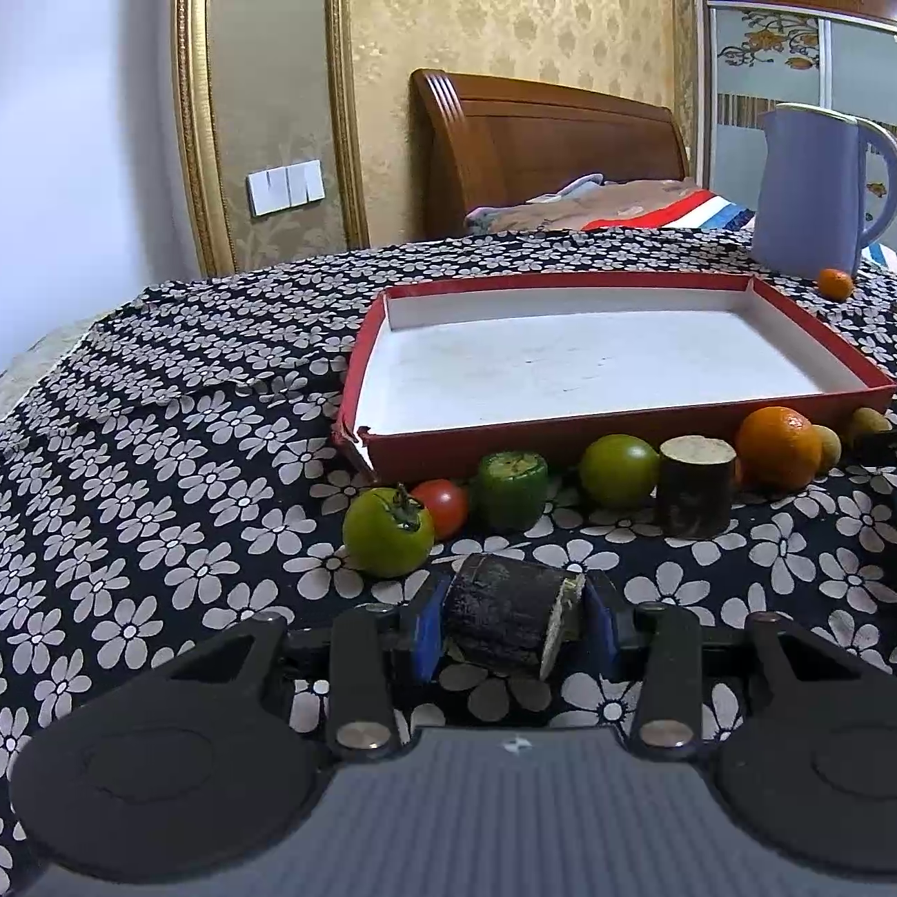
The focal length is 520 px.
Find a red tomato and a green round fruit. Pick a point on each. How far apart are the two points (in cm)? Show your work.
Red tomato: pixel (446, 499), depth ≈ 21.3 cm
Green round fruit: pixel (618, 468), depth ≈ 21.5 cm
Gap in the image plane ≈ 7.3 cm
Depth gap = 21.5 - 21.3 = 0.2 cm
Distance = sqrt(gap in the image plane^2 + depth gap^2) = sqrt(7.3^2 + 0.2^2) = 7.3 cm
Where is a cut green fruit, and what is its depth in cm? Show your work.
Location: (511, 481)
Opposite edges: (511, 452), (511, 530)
Span in the image = 530 - 452 = 78 px
Real span ≈ 3.4 cm
Distance from the camera = focal length * real span / span in the image = 520 * 3.4 / 78 = 22.7 cm
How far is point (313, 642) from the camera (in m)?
0.089
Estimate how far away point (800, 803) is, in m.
0.042
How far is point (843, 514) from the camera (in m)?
0.211
